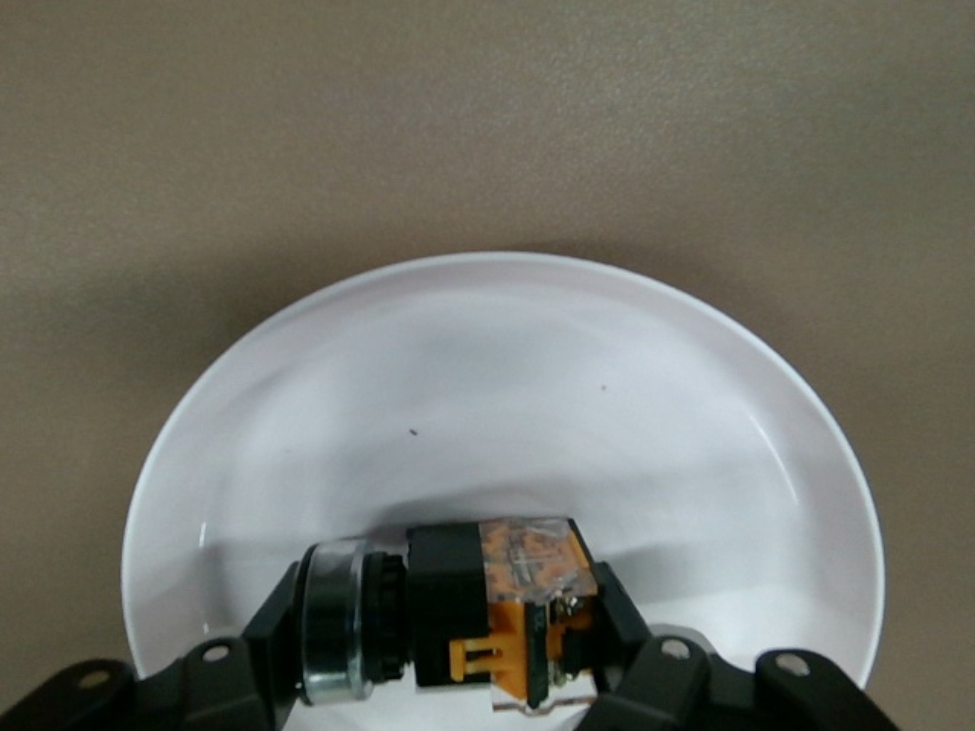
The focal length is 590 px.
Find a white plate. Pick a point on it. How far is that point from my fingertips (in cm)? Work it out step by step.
Where the fingertips would meet: at (452, 582), depth ≈ 16.4 cm
White plate: at (468, 384), depth ≈ 14.5 cm
Ahead = object depth - fingertip depth = 14.5 - 16.4 = -1.9 cm
Right of the fingertips ≈ 0.5 cm
Down from the fingertips ≈ -5.6 cm
Distance = √(ahead² + right² + down²) = √((-1.9)² + 0.5² + (-5.6)²) = 5.9 cm
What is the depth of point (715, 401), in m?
0.142
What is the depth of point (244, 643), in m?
0.115
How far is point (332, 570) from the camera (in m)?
0.127
